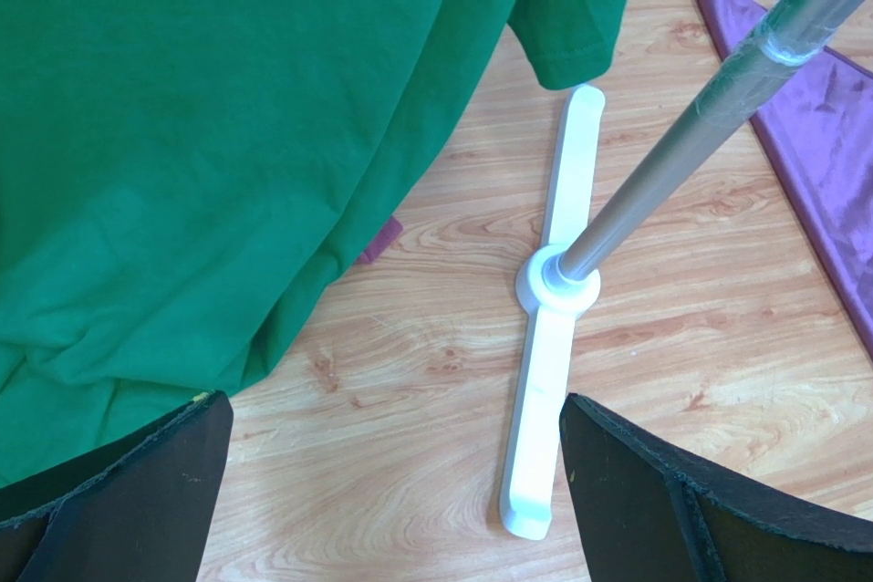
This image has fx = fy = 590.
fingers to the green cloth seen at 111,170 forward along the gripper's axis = 17cm
